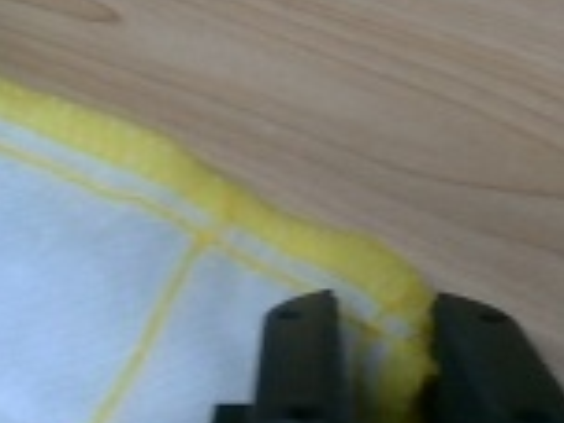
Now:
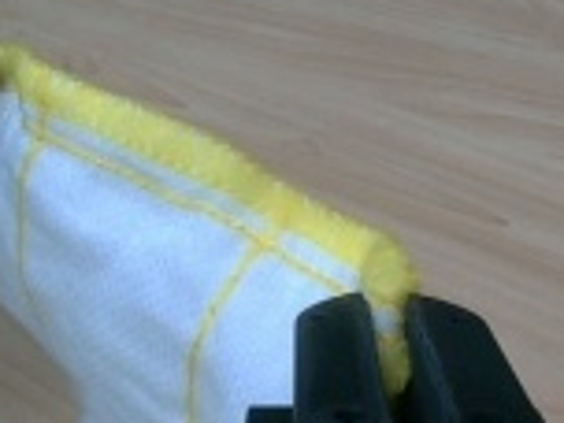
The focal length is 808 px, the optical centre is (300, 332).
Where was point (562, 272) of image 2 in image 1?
[212, 119]
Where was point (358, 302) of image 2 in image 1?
on the gripper
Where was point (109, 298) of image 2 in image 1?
moved
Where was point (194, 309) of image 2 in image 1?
moved
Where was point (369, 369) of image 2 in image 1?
on the gripper
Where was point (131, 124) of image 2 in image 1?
moved
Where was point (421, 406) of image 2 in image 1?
on the gripper
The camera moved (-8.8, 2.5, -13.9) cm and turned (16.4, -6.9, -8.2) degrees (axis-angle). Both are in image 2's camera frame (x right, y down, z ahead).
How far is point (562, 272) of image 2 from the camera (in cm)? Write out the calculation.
In image 1: (212, 119)
Lens distortion: small
Without the rotation = (212, 119) rotated by (-16.4, 6.9, 8.2) degrees = (325, 352)
Parallax in x = 325 - 562 = -237 px
Pixels from centre = 325 - 300 = 25 px
Depth = (focal length * move right - pixels from centre * move ahead) / parallax = (808 * (-8.8) - 25 * (-13.9)) / (-237) = (-7110.4 - (-347.5)) / (-237) = -6762.9 / (-237) = 28.5 cm
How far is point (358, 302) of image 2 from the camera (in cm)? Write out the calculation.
In image 1: it moves with the camera, so can't triangulate
Depth by eye ≈ 10.0 cm
